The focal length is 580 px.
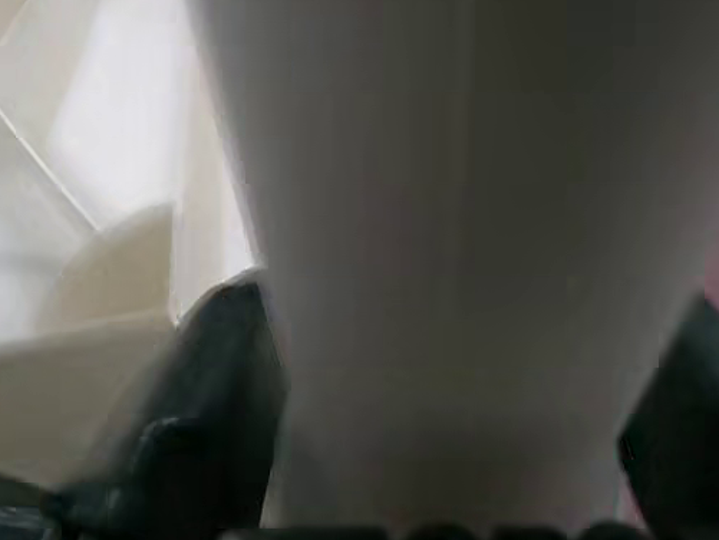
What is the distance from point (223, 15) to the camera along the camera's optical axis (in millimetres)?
62

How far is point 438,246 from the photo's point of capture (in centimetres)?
6.3

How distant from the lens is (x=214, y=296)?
7.9 centimetres

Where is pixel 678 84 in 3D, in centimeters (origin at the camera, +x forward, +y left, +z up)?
(5.2, -3.0, 1.7)

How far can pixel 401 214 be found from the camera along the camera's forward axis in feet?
0.204

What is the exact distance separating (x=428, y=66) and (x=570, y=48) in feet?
0.041

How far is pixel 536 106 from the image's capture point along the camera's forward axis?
5.3cm

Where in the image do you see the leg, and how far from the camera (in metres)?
(484, 196), 0.059 metres

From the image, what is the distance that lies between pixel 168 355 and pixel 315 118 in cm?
3.2

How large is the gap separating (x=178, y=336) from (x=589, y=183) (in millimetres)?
50

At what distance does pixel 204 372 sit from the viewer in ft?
0.215

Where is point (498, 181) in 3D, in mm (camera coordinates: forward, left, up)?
(58, -14, 9)

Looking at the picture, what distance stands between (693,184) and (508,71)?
0.027 meters

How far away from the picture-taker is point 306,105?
0.196ft

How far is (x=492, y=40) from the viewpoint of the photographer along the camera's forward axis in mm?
50
